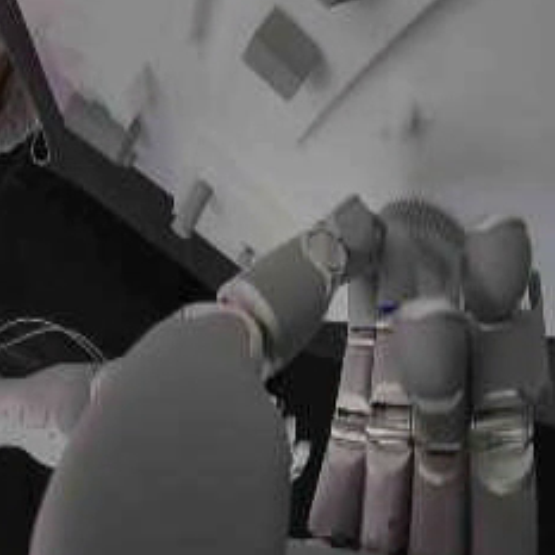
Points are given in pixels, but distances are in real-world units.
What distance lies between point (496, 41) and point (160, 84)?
18.4 cm

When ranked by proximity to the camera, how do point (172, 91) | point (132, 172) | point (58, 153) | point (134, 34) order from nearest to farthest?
point (134, 34) < point (172, 91) < point (132, 172) < point (58, 153)

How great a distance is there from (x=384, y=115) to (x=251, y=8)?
6.3 cm

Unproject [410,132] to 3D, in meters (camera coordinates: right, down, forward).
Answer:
(0.054, -0.050, 0.126)

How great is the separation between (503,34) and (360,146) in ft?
0.26

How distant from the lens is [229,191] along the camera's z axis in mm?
245

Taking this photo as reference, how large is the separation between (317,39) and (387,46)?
24 mm

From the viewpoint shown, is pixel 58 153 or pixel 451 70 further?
pixel 58 153

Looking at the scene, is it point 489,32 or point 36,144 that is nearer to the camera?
point 489,32

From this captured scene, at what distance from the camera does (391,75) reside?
0.11 meters

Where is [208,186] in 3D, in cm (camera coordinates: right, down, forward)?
(-5.2, -5.6, 24.3)

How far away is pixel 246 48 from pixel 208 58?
58 mm

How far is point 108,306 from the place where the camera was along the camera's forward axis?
71.6 centimetres

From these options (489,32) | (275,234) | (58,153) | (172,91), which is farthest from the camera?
(58,153)

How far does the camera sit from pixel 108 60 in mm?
184

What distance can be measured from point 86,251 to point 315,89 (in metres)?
0.72

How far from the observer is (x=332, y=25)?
10.1cm

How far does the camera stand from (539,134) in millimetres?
90

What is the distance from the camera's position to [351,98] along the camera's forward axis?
131mm

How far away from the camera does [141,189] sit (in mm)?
414

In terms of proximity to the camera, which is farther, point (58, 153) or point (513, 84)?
point (58, 153)

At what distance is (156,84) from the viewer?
19.6 centimetres

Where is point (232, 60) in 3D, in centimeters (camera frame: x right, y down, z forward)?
(-2.2, -8.2, 14.4)
